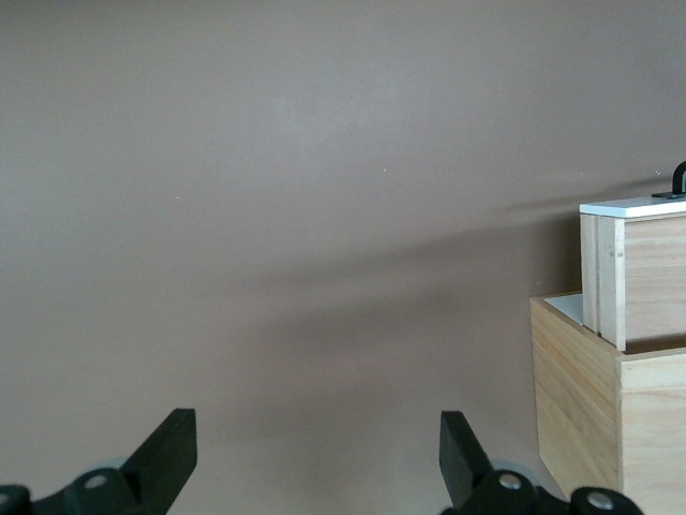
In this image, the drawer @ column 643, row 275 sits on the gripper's right.
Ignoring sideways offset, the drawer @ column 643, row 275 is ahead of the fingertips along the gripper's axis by 26 centimetres.
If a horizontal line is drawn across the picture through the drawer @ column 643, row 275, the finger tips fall below it.
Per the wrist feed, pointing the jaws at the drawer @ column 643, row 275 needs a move up.
